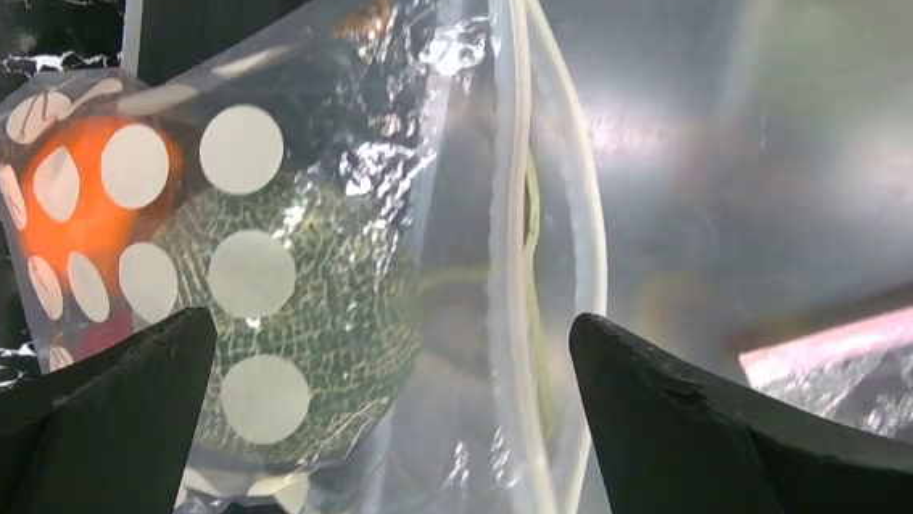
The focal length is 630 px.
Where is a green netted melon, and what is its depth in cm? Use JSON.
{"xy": [345, 326], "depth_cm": 21.6}
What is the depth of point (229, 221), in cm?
20.9
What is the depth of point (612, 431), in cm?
11.7
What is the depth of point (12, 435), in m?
0.073
